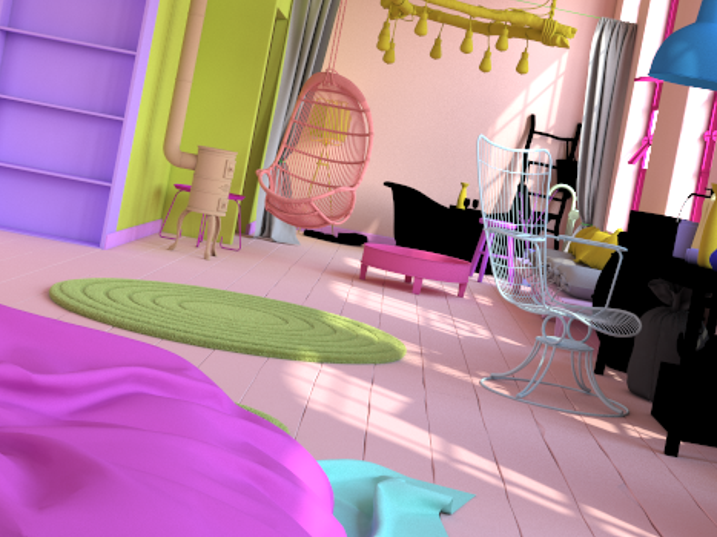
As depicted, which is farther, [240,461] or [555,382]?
[555,382]

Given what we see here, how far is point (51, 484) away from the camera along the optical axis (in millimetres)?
2482

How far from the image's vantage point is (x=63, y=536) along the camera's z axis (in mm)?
2282

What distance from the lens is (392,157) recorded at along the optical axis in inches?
591

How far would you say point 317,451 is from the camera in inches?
188

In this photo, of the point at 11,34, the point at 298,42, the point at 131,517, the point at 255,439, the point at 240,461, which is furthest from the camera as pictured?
the point at 298,42

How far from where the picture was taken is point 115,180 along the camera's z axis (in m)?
9.67

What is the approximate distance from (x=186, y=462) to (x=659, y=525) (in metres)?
2.27

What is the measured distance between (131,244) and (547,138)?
6074mm

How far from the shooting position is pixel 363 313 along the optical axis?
8807 mm

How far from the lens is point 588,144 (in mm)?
13138

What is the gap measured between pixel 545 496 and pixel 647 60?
28.3 feet

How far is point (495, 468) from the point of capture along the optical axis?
5.01 m

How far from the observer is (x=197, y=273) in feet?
30.6

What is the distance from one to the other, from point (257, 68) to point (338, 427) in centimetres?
695

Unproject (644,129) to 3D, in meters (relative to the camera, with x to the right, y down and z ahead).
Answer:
(2.70, -1.31, 12.68)

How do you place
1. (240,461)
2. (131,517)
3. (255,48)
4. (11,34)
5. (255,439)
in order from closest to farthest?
(131,517) < (240,461) < (255,439) < (11,34) < (255,48)

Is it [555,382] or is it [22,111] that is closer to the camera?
[555,382]

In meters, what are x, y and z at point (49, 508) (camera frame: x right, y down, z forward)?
(-0.51, 0.39, 2.31)

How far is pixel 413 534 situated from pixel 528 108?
11.4 meters

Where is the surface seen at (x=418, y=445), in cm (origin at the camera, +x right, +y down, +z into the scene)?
(23, 66, 516)

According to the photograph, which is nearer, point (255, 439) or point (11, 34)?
point (255, 439)

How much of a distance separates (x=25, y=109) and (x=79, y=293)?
3259mm
